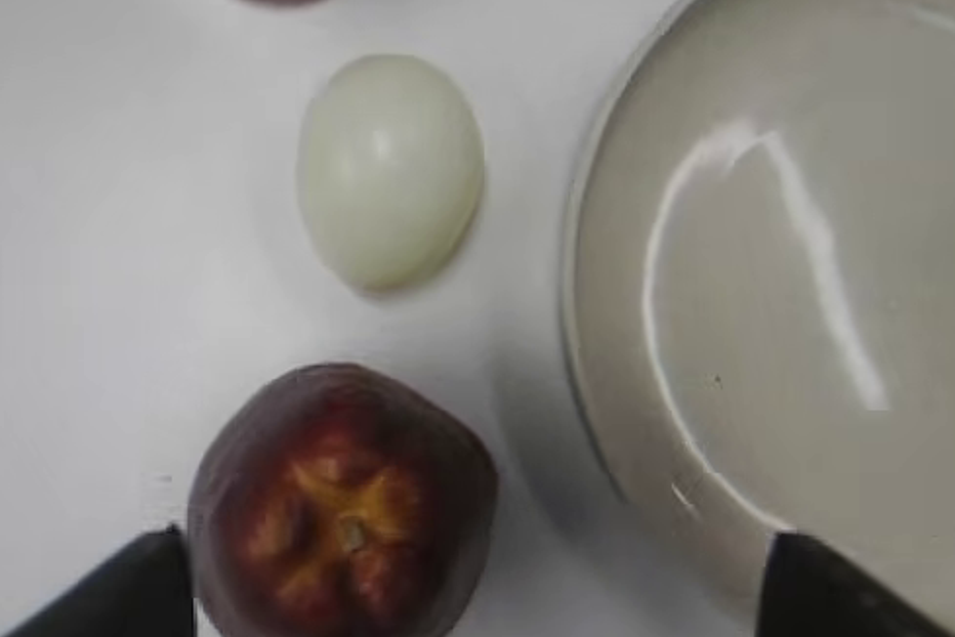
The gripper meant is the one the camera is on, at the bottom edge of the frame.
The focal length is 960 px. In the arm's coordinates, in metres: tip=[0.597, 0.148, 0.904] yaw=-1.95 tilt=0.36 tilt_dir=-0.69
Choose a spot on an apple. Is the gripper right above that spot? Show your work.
Apple: at (342, 522)
Going straight down, the gripper lands at: (441, 531)
Error right in the image ≈ -0.017 m
Error up in the image ≈ 0.003 m
Image right, in the arm's axes = (cos(yaw), sin(yaw)) = (cos(-1.95), sin(-1.95)) = (-0.370, -0.929)
Image up, in the arm's axes = (-sin(yaw), cos(yaw)) = (0.929, -0.370)
Move = error right · image right + error up · image up = -0.017 · (-0.370, -0.929) + 0.003 · (0.929, -0.370) = (0.009, 0.015) m
Goal = tip + move = (0.597, 0.148) + (0.009, 0.015) = (0.606, 0.163) m
Distance to move = √(0.009² + 0.015²) = 0.017 m
Lined up (within 0.02 m)? 0.017 < 0.02, so yes
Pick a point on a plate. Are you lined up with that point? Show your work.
Plate: at (844, 284)
Going straight down, the gripper lands at: (441, 531)
Error right in the image ≈ 0.109 m
Error up in the image ≈ 0.049 m
Image right, in the arm's axes = (cos(yaw), sin(yaw)) = (cos(-1.95), sin(-1.95)) = (-0.370, -0.929)
Image up, in the arm's axes = (-sin(yaw), cos(yaw)) = (0.929, -0.370)
Move = error right · image right + error up · image up = 0.109 · (-0.370, -0.929) + 0.049 · (0.929, -0.370) = (0.005, -0.119) m
Goal = tip + move = (0.597, 0.148) + (0.005, -0.119) = (0.602, 0.029) m
Distance to move = √(0.005² + (-0.119)²) = 0.119 m
Lined up (within 0.02 m)? 0.119 ≥ 0.02, so no
